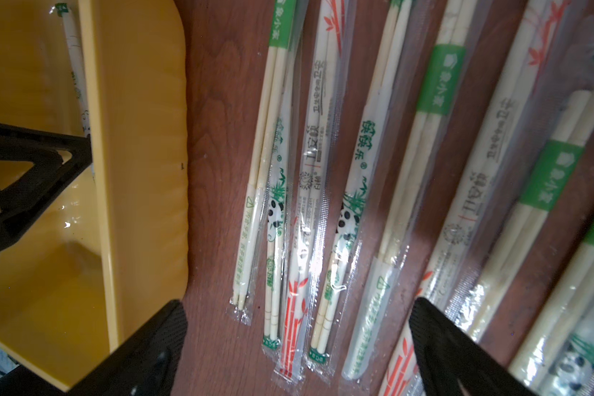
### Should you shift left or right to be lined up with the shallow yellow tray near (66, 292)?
left

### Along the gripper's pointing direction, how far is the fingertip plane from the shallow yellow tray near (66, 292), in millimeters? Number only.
72

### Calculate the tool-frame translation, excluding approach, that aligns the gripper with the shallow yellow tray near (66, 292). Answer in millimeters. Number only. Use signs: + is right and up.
[-191, -78]

